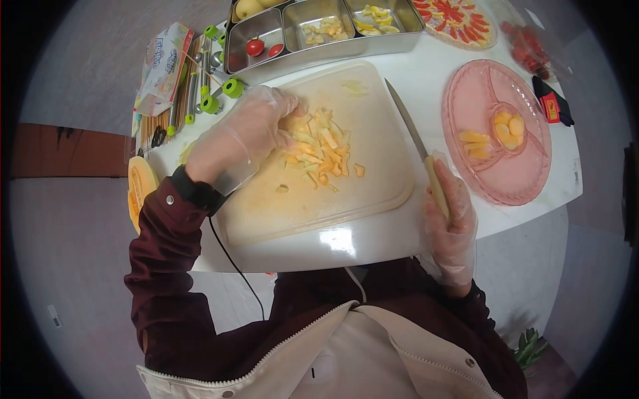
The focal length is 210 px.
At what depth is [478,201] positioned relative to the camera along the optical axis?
0.837ft

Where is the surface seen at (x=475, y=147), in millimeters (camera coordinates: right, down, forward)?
(233, -72, 249)

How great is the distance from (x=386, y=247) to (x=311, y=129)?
8.30 inches

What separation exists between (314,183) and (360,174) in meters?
0.068

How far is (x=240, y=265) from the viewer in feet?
1.115

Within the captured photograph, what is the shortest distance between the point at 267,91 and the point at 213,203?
0.162m

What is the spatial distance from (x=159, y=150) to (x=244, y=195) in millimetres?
297

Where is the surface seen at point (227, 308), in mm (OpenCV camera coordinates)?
(-711, 834, 1203)

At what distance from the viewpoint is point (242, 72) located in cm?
27.0

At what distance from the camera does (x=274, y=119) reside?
9.26 inches

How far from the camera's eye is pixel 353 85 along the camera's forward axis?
28.2 cm

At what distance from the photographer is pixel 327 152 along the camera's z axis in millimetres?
288

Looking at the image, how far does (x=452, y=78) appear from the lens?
0.773ft

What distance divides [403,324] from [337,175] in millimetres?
206

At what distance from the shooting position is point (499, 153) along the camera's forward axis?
0.226m

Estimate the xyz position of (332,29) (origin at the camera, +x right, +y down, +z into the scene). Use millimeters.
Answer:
(14, -294, 277)

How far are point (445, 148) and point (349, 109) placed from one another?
0.156m

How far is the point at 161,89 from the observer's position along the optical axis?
0.274 metres

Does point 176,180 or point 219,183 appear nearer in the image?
point 176,180
